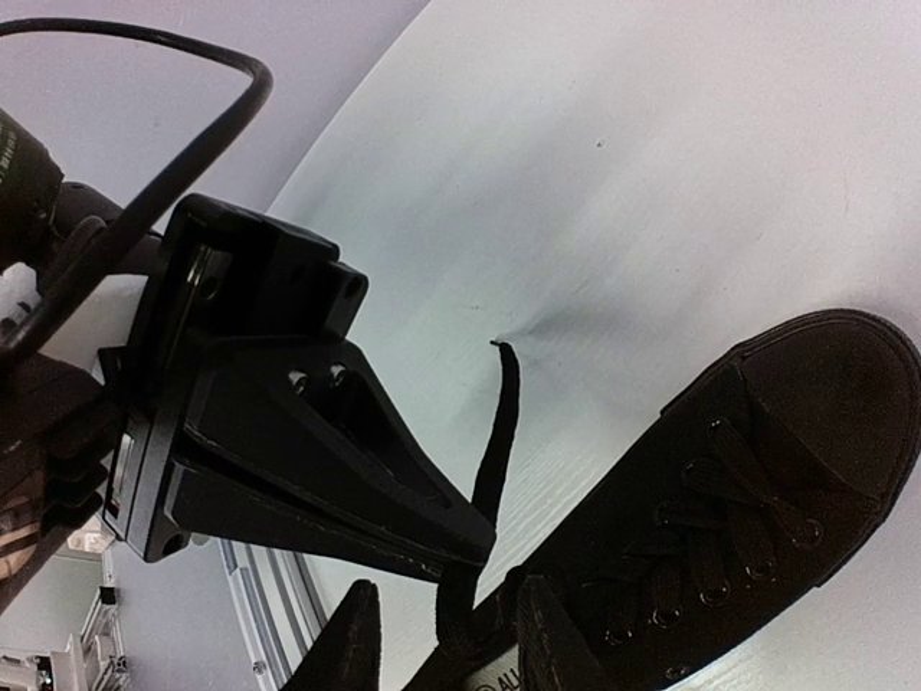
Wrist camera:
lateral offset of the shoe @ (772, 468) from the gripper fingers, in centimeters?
9.6cm to the right
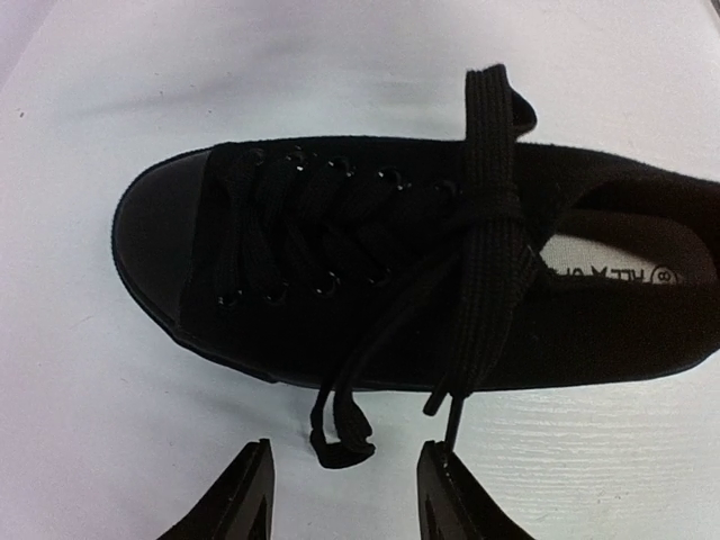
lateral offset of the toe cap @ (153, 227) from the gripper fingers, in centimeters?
7.4cm to the left
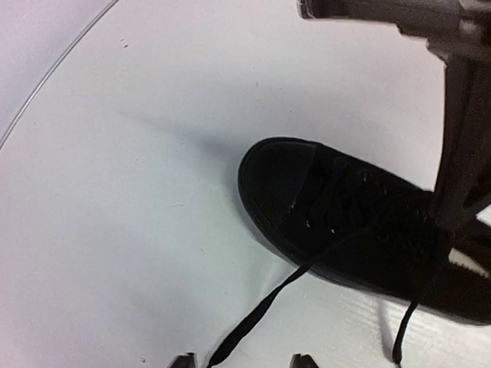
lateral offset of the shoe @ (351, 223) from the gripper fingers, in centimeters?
6.8cm to the right
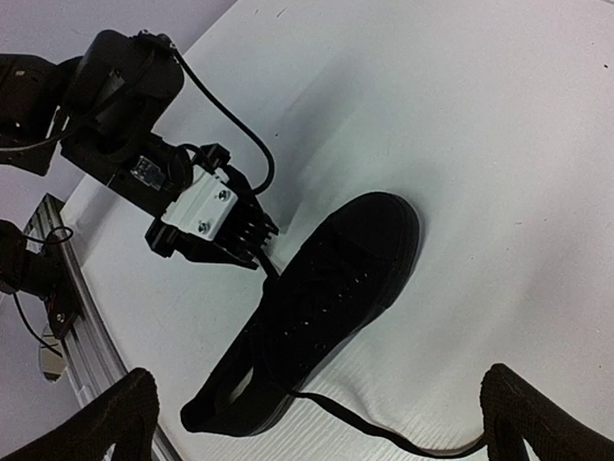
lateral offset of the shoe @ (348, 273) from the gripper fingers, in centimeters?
1.9cm to the right
